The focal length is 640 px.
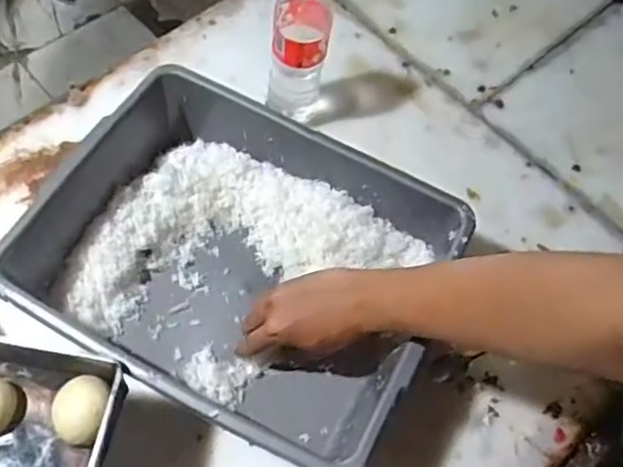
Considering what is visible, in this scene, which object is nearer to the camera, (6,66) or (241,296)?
(241,296)

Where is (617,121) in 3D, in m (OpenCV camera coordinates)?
(0.447, -0.163, 0.932)

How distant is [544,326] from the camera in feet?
1.42

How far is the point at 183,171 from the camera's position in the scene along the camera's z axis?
2.422 feet

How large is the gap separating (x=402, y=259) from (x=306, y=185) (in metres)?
0.14

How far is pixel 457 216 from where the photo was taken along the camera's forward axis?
0.67 meters

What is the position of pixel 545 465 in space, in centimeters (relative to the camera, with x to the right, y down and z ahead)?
(24.5, 24.3, 66.2)

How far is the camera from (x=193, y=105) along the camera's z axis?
738mm

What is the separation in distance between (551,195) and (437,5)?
0.36 m

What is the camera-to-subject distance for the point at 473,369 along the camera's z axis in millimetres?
708

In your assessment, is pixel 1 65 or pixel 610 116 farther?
pixel 1 65

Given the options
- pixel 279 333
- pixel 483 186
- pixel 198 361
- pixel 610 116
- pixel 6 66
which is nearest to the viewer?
pixel 279 333

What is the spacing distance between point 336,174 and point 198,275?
0.638ft

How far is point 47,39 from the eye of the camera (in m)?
2.24

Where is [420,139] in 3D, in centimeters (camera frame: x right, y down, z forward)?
(14.9, -12.9, 87.3)

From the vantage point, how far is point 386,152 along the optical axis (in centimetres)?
86.5

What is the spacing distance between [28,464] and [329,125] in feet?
1.76

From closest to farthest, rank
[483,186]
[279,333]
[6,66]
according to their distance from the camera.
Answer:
1. [279,333]
2. [483,186]
3. [6,66]

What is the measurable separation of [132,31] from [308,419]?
2.09 metres

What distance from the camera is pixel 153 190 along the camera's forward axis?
72.5 cm

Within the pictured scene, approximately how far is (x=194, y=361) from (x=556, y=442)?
15.45 inches

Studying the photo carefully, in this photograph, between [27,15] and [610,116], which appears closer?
[610,116]

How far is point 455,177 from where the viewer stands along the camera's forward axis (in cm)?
84.3
